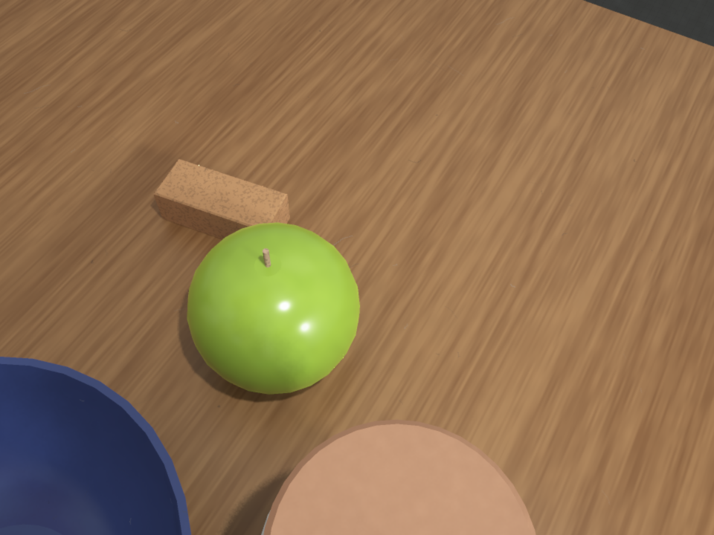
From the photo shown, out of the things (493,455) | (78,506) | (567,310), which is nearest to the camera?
(78,506)

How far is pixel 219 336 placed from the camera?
0.881 feet

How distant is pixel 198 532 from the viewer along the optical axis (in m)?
0.28

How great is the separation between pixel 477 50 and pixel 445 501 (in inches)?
14.04

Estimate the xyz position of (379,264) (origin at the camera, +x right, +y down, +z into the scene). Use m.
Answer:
(0.012, -0.001, 0.357)

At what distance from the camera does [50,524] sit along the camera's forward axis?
10.91 inches

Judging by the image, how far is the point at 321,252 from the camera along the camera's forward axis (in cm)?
28.3

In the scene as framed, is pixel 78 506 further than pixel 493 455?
No

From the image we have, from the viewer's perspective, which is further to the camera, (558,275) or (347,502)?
(558,275)

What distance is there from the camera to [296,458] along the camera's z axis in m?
0.30

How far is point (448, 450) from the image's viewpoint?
0.18 m

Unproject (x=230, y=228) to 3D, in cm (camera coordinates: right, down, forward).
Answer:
(-6.7, -2.1, 35.0)

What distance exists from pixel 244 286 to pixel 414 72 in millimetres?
238

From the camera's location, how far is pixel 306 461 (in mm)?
179

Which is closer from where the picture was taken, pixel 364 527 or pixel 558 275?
pixel 364 527

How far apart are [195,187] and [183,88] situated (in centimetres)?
10.6

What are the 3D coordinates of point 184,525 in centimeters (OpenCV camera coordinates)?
(-5.8, 8.7, 22.4)

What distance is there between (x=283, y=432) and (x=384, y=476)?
13.7 cm

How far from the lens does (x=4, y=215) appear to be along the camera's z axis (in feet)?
1.21

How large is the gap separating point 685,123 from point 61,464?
1.322 ft

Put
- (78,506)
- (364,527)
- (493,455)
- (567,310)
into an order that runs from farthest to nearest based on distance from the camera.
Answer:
(567,310), (493,455), (78,506), (364,527)

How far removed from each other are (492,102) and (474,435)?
0.733 feet

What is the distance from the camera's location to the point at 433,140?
1.338ft
